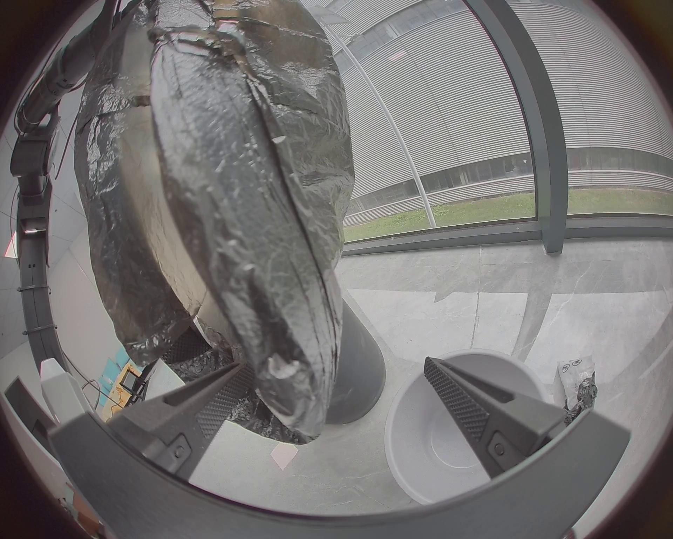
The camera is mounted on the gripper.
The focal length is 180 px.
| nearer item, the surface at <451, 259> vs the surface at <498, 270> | The surface at <498, 270> |
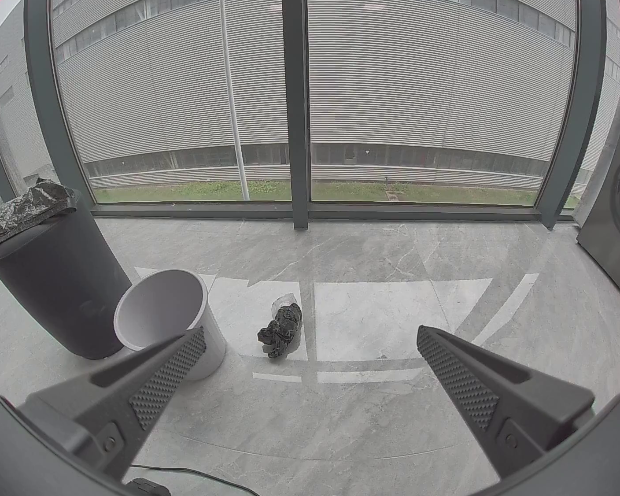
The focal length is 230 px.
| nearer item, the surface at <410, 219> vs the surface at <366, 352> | The surface at <366, 352> |
